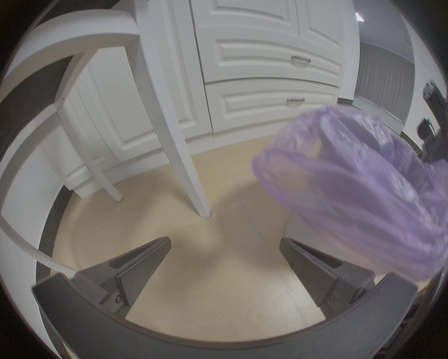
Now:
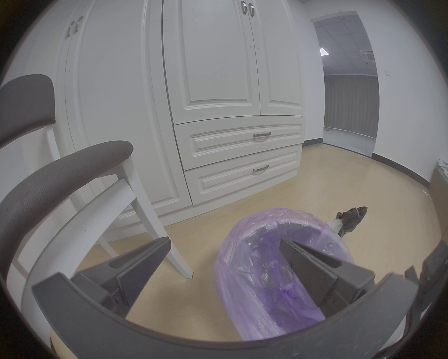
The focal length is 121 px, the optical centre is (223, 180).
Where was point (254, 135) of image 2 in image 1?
[292, 57]
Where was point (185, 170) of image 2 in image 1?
[206, 83]
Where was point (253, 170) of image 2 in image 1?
[287, 100]
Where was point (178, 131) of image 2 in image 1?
[200, 33]
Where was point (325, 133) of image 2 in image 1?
[354, 98]
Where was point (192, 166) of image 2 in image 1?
[215, 78]
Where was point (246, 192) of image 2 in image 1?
[275, 126]
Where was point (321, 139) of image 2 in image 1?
[351, 102]
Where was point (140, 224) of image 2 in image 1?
[149, 155]
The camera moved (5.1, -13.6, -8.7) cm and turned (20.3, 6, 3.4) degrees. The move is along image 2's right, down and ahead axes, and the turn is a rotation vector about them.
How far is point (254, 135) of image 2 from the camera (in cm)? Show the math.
Same point in image 1: (292, 57)
Lens distortion: too large to triangulate
Estimated depth ~ 54.7 cm
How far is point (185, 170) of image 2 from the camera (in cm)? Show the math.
Same point in image 1: (206, 83)
Lens distortion: too large to triangulate
Estimated depth ~ 48.9 cm
